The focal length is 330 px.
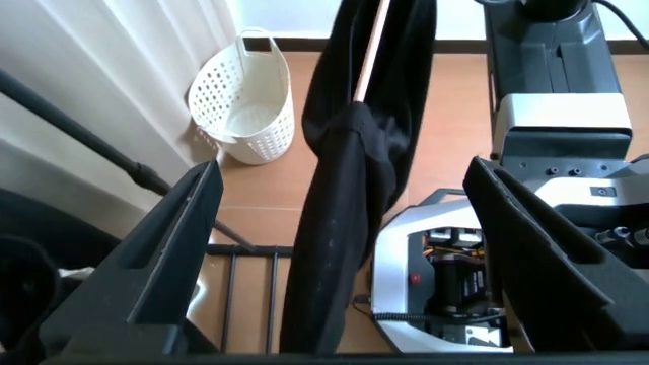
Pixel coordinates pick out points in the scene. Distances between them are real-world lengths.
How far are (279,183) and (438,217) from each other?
68.5 cm

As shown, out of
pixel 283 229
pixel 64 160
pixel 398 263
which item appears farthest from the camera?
pixel 283 229

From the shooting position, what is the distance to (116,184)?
2.492 ft

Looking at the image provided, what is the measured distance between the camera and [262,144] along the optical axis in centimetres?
125.5

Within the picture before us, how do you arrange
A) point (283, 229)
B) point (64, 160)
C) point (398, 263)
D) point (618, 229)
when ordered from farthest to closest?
point (283, 229)
point (398, 263)
point (64, 160)
point (618, 229)

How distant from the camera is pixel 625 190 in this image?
0.374 metres

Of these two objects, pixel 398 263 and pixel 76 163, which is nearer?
pixel 76 163

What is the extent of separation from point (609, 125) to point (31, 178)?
2.822 feet

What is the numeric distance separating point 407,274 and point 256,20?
1.304 metres

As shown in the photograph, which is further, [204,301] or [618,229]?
[204,301]

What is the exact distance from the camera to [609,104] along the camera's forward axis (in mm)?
413

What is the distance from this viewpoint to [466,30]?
145.0cm

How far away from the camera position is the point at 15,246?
331mm

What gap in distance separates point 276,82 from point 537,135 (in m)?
1.163

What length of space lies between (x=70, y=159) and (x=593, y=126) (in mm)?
849

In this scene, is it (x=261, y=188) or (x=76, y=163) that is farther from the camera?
(x=261, y=188)

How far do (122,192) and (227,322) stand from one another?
0.673 m

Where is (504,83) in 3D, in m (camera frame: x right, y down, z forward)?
(0.252, -0.137, 0.452)

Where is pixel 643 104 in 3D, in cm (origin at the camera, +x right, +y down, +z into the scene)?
(139.2, -33.7, 141.8)

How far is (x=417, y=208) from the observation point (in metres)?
1.075

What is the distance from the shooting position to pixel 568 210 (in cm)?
38.8

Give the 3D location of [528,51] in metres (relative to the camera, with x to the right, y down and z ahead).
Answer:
(0.291, -0.185, 0.460)

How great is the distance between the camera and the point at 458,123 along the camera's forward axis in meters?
1.451
